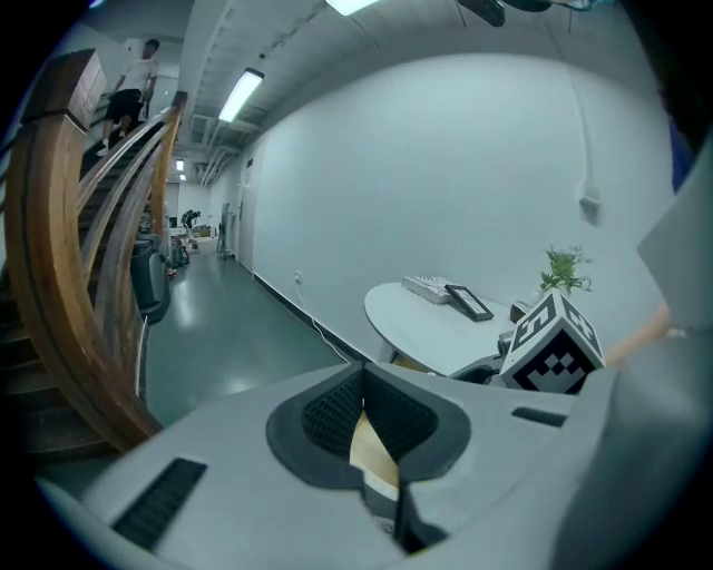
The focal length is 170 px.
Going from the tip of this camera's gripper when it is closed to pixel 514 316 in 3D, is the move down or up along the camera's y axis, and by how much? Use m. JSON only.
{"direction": "down", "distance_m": 0.061}

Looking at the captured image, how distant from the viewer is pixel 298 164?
51.78 inches

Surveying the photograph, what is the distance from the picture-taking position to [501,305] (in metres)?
0.602

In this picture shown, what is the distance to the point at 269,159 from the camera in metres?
1.666

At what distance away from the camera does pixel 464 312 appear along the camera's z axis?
18.33 inches

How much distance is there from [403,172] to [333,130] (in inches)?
30.02

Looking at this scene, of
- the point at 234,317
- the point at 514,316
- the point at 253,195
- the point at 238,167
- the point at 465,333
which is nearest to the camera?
the point at 465,333

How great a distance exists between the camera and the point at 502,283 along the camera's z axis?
1.943 ft

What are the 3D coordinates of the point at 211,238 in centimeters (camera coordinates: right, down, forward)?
(-337.6, -100.6, 303.6)

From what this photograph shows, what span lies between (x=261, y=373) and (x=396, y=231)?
1.174m

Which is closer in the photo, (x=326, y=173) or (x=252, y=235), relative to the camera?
(x=326, y=173)

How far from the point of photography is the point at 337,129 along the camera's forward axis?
100.2 cm

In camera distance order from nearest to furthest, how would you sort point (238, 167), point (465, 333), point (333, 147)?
point (465, 333)
point (333, 147)
point (238, 167)

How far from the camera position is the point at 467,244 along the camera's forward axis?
0.665 metres

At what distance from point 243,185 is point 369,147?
101.97 inches

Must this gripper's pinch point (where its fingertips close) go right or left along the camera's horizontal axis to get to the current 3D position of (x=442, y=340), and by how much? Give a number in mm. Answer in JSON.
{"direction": "right", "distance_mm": 163}

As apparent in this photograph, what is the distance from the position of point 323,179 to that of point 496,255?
120.8 cm

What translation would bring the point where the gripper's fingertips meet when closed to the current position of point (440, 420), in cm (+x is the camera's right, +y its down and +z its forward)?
(2.0, -0.5, -6.4)

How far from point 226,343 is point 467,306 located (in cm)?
147.9

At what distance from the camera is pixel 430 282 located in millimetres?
595

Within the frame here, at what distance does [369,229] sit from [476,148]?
697mm

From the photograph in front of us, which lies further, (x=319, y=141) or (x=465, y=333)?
(x=319, y=141)

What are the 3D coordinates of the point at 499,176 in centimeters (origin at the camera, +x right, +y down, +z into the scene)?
(60.3, -45.9, 52.5)

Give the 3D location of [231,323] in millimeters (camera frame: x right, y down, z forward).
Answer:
(-1120, 356, 1242)

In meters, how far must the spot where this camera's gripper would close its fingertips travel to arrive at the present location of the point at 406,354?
0.181

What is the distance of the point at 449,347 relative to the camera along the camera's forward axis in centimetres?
29.2

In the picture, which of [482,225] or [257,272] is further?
[257,272]
